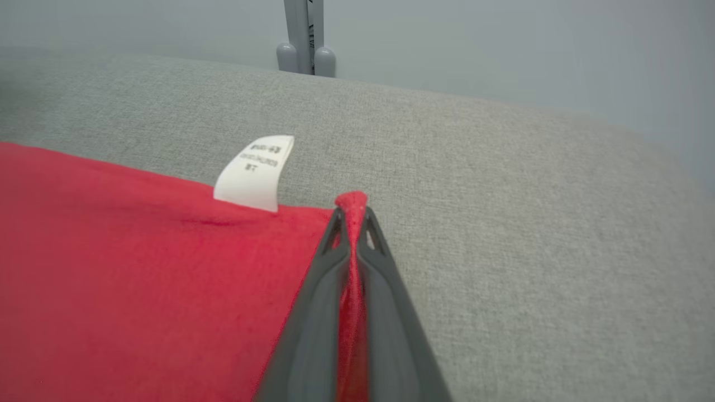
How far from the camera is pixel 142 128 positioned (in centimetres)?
18.1

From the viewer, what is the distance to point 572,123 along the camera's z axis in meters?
0.235

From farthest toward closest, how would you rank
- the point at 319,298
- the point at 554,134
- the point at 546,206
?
the point at 554,134 > the point at 546,206 > the point at 319,298

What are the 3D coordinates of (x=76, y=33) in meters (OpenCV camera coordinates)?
(-0.562, -0.328, 0.511)

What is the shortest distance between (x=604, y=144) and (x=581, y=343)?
178 mm

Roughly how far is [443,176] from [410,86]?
391 millimetres

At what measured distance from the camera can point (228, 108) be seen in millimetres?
202

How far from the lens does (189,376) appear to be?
0.095 m

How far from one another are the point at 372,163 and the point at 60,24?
752mm

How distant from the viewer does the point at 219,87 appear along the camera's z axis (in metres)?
0.221

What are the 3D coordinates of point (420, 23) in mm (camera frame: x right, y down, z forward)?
(102, -274, 425)

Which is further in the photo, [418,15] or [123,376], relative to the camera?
[418,15]

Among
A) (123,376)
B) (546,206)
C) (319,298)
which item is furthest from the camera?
(546,206)

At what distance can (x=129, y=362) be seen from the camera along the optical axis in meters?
0.096

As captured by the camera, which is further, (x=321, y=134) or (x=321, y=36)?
(x=321, y=36)

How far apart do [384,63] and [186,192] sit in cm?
44.1

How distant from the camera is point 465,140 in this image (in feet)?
0.667

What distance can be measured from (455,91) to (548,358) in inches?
18.94

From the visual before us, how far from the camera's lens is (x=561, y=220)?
167 millimetres

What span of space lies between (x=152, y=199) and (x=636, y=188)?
1.040ft

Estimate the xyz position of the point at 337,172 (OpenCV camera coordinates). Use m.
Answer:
(-0.012, -0.015, 0.170)

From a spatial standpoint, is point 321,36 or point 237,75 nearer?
point 237,75

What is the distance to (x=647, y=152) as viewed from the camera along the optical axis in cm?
22.1
